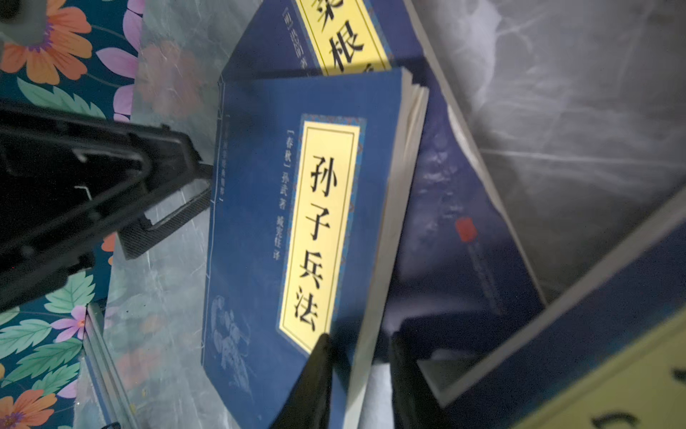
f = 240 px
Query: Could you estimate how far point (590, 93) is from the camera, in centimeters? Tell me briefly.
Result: The range from the camera to point (590, 93) is 7.5 centimetres.
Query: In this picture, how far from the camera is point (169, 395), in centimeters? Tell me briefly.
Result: In camera coordinates, point (169, 395) has a depth of 22.8 centimetres.
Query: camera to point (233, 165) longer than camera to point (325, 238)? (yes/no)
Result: yes
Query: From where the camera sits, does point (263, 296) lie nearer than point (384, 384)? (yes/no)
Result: no
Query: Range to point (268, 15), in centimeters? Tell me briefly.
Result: Point (268, 15) has a depth from the camera of 13.4 centimetres.
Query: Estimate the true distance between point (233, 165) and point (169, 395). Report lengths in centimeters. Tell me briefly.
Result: The straight-line distance between point (233, 165) and point (169, 395) is 23.4 centimetres.
